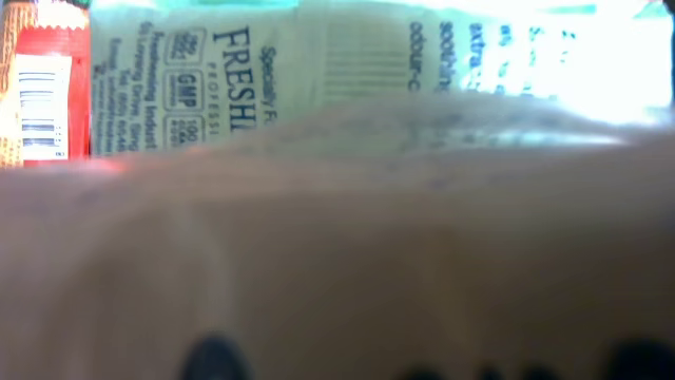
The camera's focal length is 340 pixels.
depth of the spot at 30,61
4.1 inches
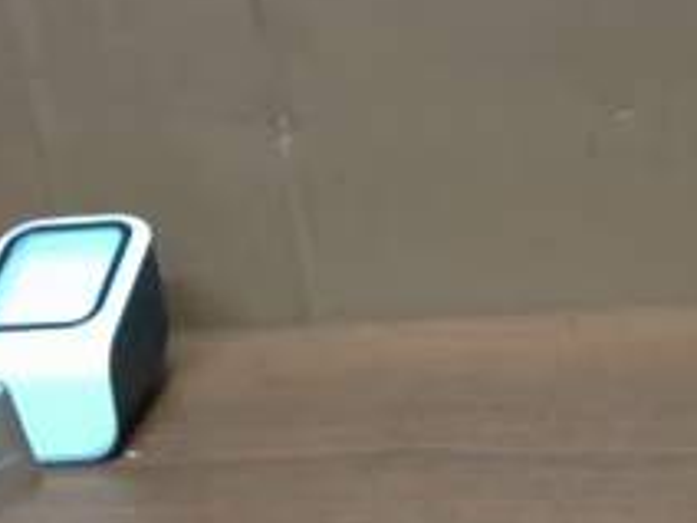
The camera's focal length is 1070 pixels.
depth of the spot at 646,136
22.6 inches
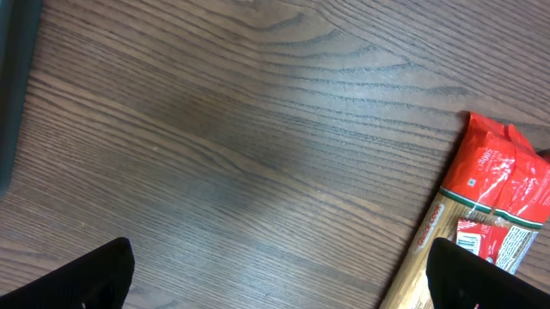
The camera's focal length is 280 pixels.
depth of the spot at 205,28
8.5 inches
